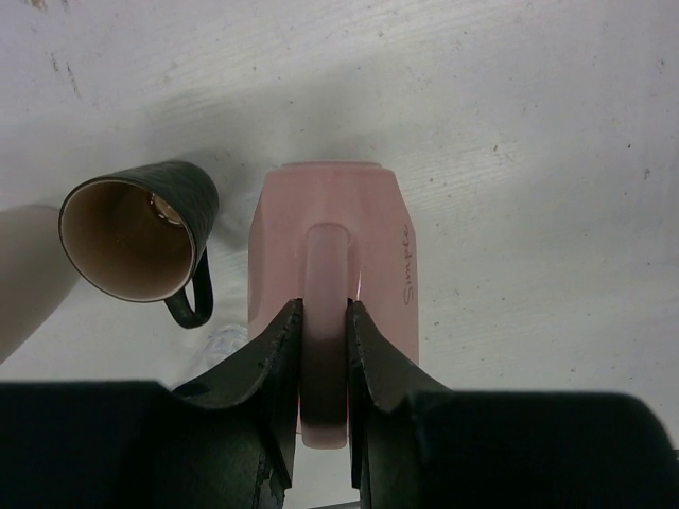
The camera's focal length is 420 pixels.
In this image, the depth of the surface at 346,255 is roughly 0.15 meters.
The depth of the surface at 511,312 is 0.31 meters.
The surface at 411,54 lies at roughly 0.24 meters from the camera.
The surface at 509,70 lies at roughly 0.24 meters from the camera.
